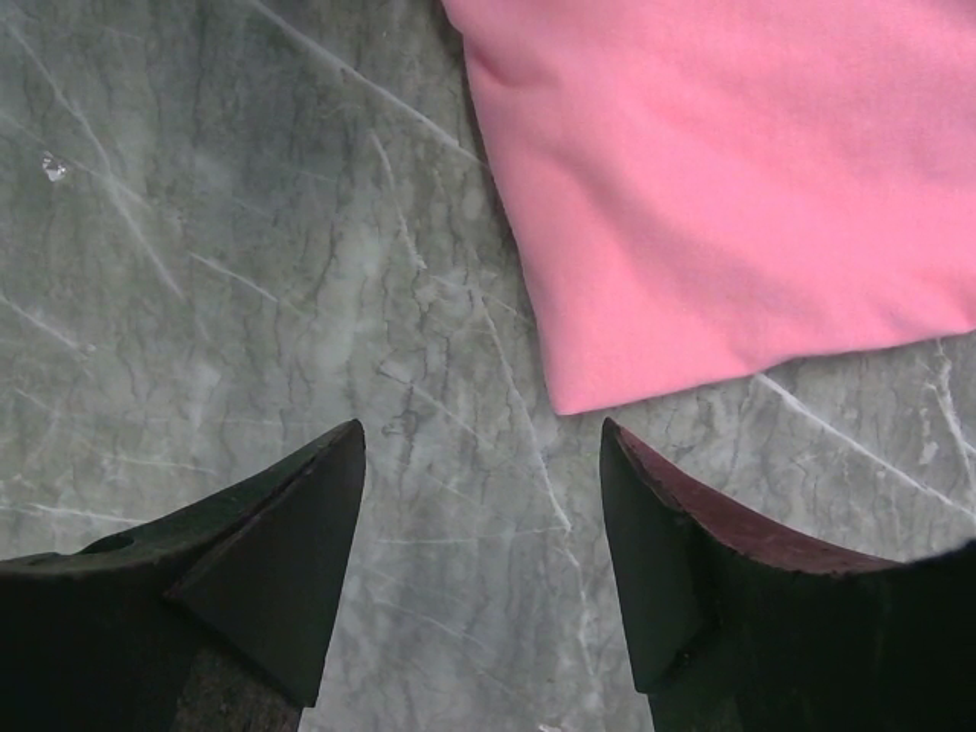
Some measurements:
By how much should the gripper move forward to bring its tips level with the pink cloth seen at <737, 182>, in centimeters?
9.1 cm.
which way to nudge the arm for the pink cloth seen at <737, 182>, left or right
Right.
